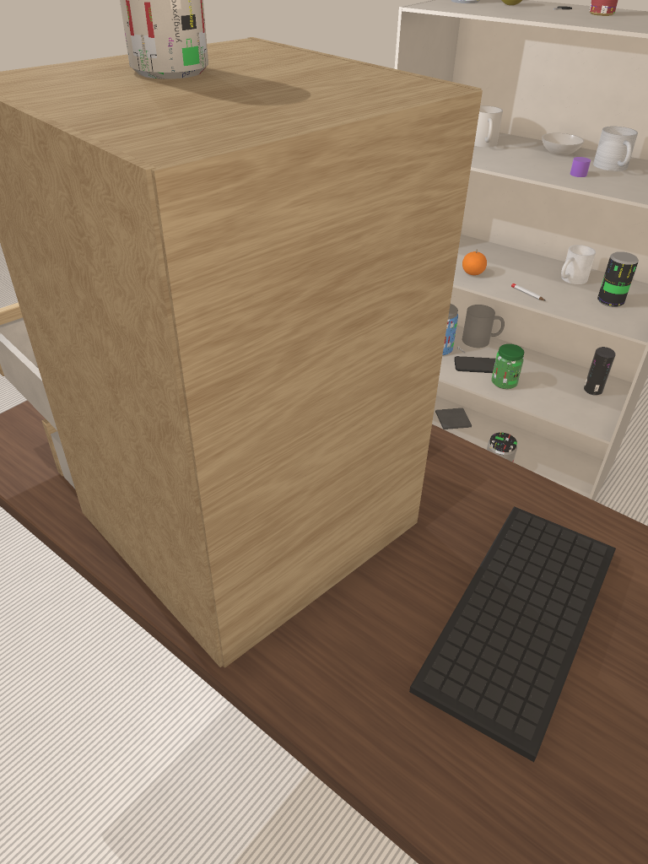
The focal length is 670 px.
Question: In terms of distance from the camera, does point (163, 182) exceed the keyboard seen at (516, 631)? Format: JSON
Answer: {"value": false}

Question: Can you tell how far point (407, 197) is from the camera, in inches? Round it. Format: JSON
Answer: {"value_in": 21}

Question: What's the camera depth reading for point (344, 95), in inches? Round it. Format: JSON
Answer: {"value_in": 20}

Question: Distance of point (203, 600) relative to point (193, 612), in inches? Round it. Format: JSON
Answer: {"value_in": 2}

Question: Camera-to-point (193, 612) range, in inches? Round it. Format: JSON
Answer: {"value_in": 27}

